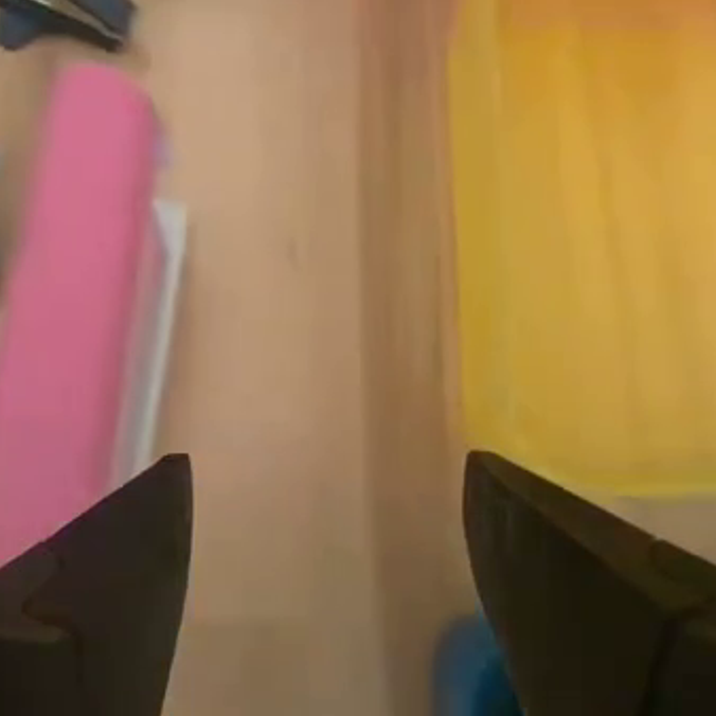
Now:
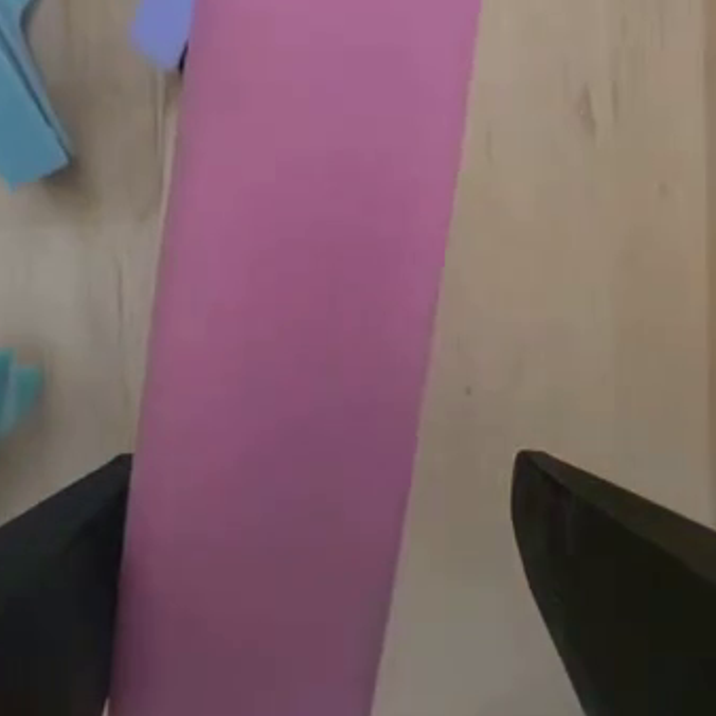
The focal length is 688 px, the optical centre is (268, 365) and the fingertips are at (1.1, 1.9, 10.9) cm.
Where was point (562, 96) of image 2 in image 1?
[278, 241]
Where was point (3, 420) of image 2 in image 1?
out of view
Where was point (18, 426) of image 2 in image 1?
out of view
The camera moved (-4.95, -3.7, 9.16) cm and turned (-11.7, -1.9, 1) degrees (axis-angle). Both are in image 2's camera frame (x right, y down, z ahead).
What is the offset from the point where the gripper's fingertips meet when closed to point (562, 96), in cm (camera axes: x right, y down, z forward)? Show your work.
Same point in image 1: (278, 241)
Lens distortion: small
With the camera's turn undone = (278, 241) rotated by (11.7, 1.9, -1) degrees = (299, 88)
Shift in x = 299 - 562 = -263 px
Pixels from centre = 299 - 268 = 31 px
Depth = (focal length · move right - pixels from centre · move ahead) / shift = (688 · (-4.95) - 31 · 9.16) / (-263) = (-3405.6 - 283.96) / (-263) = -3689.56 / (-263) = 14.0 cm
Right of the camera = (x - centre x) · depth / focal length = (562 - 268) · 14.0 / 688 = 6.0 cm
Down from the camera = (y - centre y) · depth / focal length = (96 - 365) · 14.0 / 688 = -5.5 cm
Offset = (right, down, depth) - fingertips = (6.0, -5.5, 14.0) - (1.1, 1.9, 10.9) = (4.9, -7.4, 3.1) cm
Would the fingertips close on that exact spot? no
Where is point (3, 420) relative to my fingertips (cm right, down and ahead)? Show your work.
Same point in image 1: out of view, so can't triangulate
Depth ≈ 13.4 cm
Right of the camera = (x - centre x) · depth / focal length = (3 - 268) · 13.4 / 688 = -5.2 cm
Down from the camera = (y - centre y) · depth / focal length = (420 - 365) · 13.4 / 688 = 1.1 cm
Offset = (right, down, depth) - fingertips = (-5.2, 1.1, 13.4) - (1.1, 1.9, 10.9) = (-6.3, -0.8, 2.5) cm
Would the fingertips close on that exact spot? no
